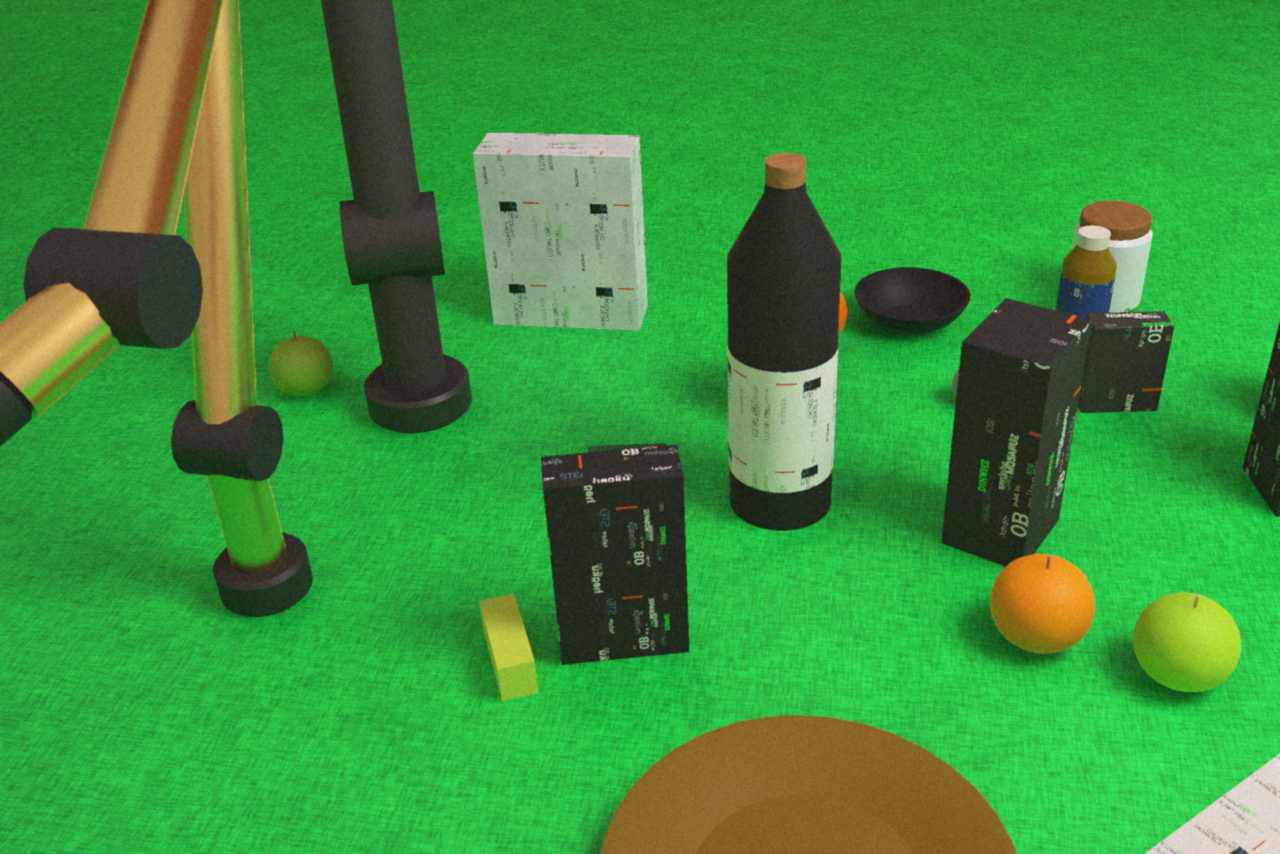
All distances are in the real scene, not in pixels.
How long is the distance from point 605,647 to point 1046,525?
0.377 metres

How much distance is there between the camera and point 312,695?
3.168 feet

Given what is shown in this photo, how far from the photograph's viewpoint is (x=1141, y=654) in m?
0.919

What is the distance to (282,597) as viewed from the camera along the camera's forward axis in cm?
103.4

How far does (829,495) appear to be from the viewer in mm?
1113

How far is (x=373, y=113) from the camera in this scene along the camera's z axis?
3.668 ft

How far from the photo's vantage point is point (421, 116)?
1.980 metres

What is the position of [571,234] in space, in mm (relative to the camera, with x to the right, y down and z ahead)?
(-70, -198, 1348)

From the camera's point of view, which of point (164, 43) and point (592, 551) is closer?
point (164, 43)

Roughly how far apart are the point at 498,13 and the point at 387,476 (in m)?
1.465

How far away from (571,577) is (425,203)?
0.408 m

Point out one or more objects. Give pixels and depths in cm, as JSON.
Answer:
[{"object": "box", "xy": [1013, 430], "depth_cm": 98.3}]

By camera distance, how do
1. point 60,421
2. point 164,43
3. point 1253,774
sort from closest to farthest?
point 164,43, point 1253,774, point 60,421

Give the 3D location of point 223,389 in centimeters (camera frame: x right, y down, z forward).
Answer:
(-30.3, -2.7, 95.6)

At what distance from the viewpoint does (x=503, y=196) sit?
1.337 m

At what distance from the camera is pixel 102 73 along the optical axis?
2.228 meters

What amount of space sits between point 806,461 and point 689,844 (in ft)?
1.146
